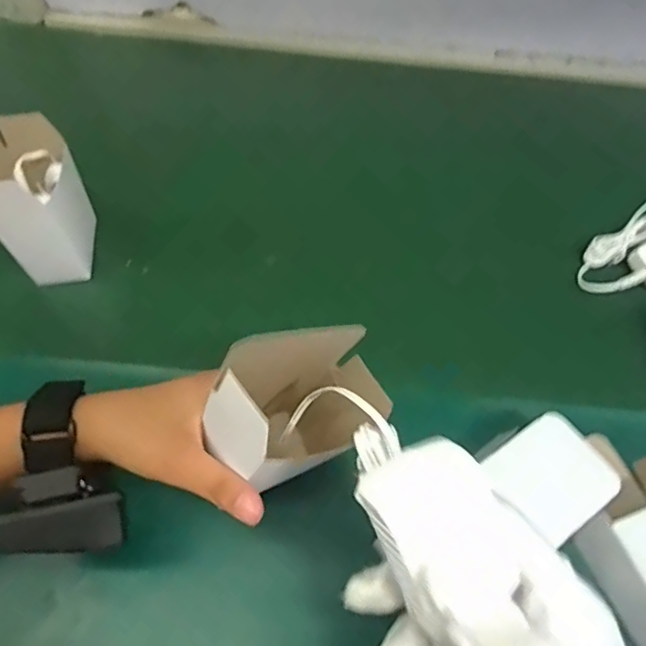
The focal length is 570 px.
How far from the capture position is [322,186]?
59.3 cm

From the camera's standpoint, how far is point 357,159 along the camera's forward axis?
0.592m

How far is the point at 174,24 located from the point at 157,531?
552 millimetres

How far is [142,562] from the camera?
0.382 m

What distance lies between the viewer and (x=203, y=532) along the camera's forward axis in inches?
15.39

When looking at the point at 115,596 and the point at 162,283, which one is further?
the point at 162,283

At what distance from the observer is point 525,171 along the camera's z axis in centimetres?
57.2

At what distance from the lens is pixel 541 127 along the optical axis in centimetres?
56.9

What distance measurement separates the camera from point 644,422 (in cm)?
42.1

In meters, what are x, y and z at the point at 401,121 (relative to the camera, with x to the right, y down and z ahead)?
(0.082, -0.211, 0.587)

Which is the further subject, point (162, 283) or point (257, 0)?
point (257, 0)

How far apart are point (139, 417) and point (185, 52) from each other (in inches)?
20.89

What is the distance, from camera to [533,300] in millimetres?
554

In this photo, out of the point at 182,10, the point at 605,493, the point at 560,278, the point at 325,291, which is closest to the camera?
the point at 605,493

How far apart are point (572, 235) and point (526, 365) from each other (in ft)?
0.444

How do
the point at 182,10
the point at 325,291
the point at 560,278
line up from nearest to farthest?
the point at 325,291 → the point at 560,278 → the point at 182,10

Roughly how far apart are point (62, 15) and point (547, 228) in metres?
0.582

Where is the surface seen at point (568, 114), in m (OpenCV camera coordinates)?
(0.248, -0.210, 0.561)

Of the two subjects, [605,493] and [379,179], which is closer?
[605,493]

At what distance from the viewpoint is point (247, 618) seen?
1.228 ft

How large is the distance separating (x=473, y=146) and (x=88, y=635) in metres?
0.530

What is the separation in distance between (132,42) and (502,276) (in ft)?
1.651

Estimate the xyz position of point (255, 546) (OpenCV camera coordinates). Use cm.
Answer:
(-4.4, 14.9, 38.9)
